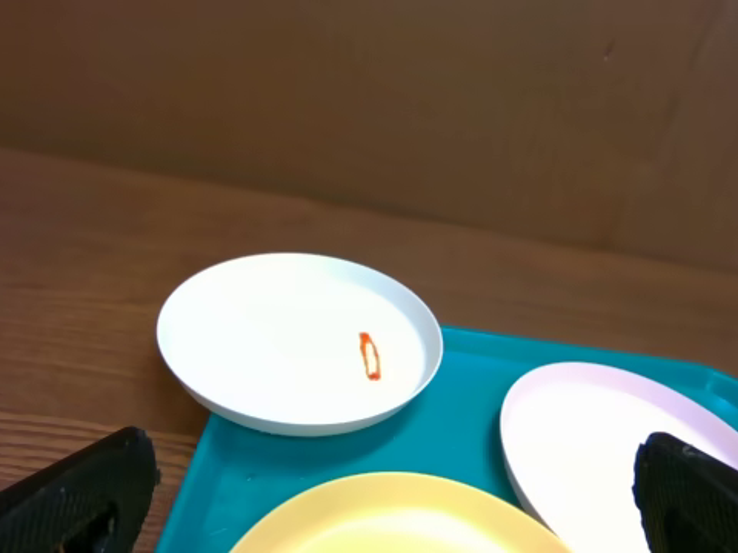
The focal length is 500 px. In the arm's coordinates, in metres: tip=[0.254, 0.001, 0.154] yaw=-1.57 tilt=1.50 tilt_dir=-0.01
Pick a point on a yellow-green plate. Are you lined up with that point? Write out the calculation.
Yellow-green plate: at (394, 521)
Spot straight below the gripper: below the image
Offset right in the image ≈ 0.032 m
Offset up in the image ≈ 0.090 m
Image right, in the arm's axes = (cos(yaw), sin(yaw)) = (cos(-1.57), sin(-1.57)) = (0.001, -1.000)
Image up, in the arm's axes = (-sin(yaw), cos(yaw)) = (1.000, 0.001)
Move = offset right × image right + offset up × image up = 0.032 × (0.001, -1.000) + 0.090 × (1.000, 0.001) = (0.090, -0.032) m
Goal = tip + move = (0.254, 0.001) + (0.090, -0.032) = (0.344, -0.031) m
Length of the move = √(0.090² + (-0.032)²) = 0.096 m
Lined up (within 0.02 m)? 0.096 ≥ 0.02, so no
